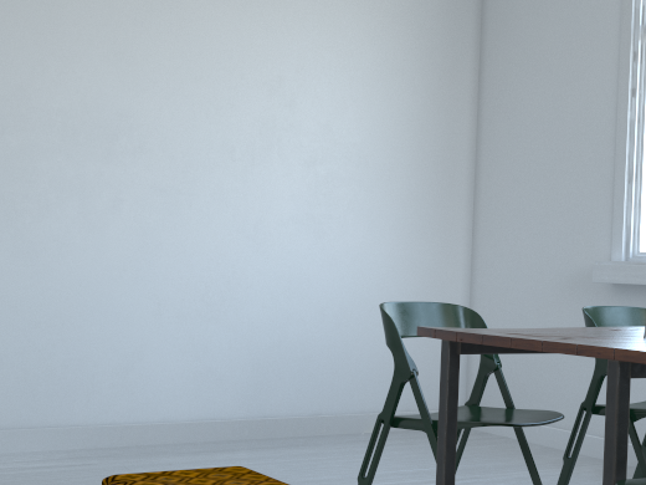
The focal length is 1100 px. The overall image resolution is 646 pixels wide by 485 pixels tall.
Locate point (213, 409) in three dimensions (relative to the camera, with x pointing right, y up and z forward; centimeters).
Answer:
(-69, -105, 694)

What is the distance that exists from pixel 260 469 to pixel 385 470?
695mm

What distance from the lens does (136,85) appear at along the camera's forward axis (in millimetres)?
6696

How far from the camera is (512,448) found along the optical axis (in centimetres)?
701

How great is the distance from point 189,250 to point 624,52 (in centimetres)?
294

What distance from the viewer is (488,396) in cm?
771

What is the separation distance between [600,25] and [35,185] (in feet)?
11.8

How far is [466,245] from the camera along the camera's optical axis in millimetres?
7940

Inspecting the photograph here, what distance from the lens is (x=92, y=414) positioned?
655 cm

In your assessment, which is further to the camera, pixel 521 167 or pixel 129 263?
pixel 521 167

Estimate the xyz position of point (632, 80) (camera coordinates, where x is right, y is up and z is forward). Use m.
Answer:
(1.90, 0.99, 6.69)

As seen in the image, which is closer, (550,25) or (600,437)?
(600,437)

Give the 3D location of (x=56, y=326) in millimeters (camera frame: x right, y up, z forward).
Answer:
(-1534, -487, 6450)

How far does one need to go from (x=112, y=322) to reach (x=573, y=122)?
3.17m

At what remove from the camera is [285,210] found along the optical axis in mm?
7200

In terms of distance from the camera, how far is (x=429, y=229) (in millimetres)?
7775

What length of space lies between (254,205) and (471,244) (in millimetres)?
1772

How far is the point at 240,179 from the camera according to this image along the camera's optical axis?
704 centimetres

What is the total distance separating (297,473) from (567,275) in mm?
2313

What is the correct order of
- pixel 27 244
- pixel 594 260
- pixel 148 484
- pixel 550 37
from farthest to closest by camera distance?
pixel 550 37
pixel 594 260
pixel 27 244
pixel 148 484

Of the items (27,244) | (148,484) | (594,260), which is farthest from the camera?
(594,260)

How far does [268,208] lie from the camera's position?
281 inches

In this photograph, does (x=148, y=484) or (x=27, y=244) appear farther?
(x=27, y=244)
